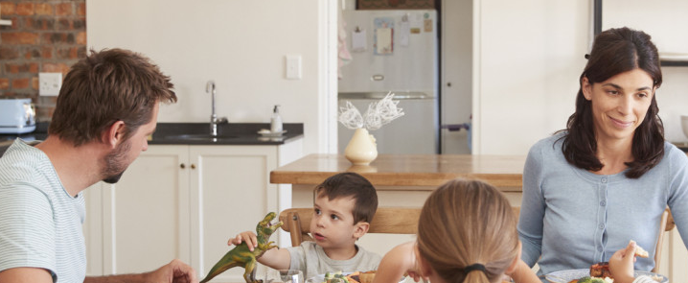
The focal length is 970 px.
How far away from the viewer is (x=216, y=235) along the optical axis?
469cm

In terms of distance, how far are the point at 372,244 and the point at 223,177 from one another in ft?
4.32

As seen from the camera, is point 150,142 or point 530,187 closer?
point 530,187

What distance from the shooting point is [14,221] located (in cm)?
165

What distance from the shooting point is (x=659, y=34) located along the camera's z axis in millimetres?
4700

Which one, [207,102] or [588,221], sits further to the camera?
[207,102]

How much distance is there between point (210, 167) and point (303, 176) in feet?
4.79

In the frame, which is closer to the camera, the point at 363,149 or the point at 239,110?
the point at 363,149

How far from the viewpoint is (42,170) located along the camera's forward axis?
1749 millimetres

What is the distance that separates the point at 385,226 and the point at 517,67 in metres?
2.53

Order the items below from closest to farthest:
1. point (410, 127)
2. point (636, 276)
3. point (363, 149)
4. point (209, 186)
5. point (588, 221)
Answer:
point (636, 276) < point (588, 221) < point (363, 149) < point (209, 186) < point (410, 127)

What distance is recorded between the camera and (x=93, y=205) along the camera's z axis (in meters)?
4.84

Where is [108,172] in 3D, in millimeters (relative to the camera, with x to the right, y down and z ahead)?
(-437, 56, 1852)

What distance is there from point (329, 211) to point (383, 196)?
104cm

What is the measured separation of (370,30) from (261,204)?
2.47 meters

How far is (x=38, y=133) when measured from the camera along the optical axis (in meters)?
5.08

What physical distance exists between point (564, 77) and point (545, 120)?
0.24 metres

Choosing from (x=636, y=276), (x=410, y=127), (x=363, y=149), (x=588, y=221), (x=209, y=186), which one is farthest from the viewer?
(x=410, y=127)

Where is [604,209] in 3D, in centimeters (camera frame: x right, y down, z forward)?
(60, 16, 220)

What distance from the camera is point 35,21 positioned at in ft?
17.2

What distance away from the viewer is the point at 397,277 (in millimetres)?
1600

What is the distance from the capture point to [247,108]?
16.7 feet

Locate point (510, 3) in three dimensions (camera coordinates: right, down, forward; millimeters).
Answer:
(837, -694, 4812)
